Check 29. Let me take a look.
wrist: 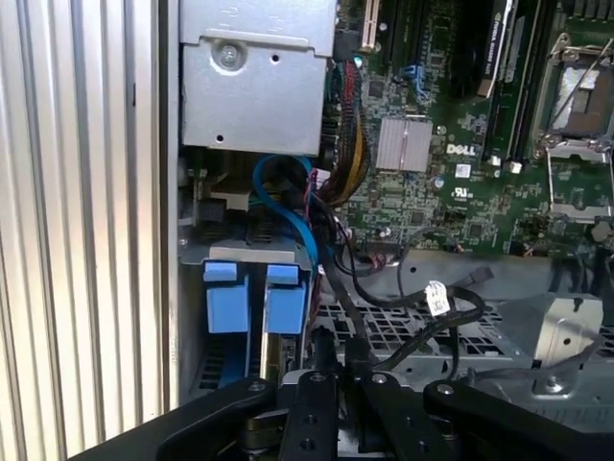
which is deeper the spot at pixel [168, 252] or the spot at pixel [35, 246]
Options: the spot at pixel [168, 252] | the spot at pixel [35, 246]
the spot at pixel [35, 246]
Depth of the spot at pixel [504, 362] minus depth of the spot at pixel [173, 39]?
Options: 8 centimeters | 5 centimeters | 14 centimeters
14 centimeters
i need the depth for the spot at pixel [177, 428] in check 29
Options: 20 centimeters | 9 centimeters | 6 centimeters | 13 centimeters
9 centimeters
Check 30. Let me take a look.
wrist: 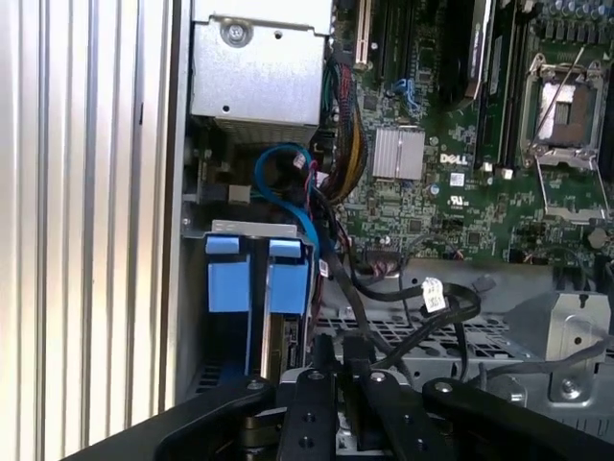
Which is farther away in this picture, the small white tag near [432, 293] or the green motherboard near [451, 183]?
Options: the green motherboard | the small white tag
the green motherboard
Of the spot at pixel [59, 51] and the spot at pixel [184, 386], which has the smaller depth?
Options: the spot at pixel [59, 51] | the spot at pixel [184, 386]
the spot at pixel [184, 386]
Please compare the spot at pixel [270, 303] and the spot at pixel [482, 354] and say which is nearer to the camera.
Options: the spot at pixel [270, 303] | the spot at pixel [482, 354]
the spot at pixel [270, 303]
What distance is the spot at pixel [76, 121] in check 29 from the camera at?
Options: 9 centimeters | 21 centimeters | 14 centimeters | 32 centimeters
32 centimeters
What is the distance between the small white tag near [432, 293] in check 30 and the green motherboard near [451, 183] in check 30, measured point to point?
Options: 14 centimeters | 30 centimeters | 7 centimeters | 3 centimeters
14 centimeters
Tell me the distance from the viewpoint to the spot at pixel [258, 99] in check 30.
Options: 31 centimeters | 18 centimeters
18 centimeters
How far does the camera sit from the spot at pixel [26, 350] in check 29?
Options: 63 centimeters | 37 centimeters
37 centimeters
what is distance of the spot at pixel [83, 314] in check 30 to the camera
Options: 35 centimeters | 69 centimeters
35 centimeters
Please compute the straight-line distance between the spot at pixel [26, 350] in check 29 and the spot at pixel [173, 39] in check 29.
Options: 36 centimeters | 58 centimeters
36 centimeters
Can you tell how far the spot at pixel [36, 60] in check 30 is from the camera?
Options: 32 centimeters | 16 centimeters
32 centimeters
